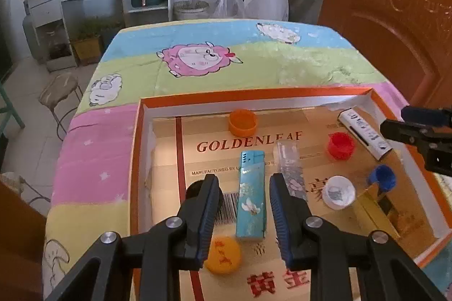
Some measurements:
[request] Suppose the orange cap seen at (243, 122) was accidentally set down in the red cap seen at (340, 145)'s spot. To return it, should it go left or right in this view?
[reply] left
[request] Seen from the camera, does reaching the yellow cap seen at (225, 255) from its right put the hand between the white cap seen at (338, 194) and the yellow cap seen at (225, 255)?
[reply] yes
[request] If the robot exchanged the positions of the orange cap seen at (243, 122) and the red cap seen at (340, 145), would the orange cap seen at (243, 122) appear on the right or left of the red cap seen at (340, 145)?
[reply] right
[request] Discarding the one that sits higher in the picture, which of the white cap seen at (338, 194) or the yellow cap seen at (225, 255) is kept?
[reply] the yellow cap
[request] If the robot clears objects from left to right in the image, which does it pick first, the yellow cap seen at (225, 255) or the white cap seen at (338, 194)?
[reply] the yellow cap
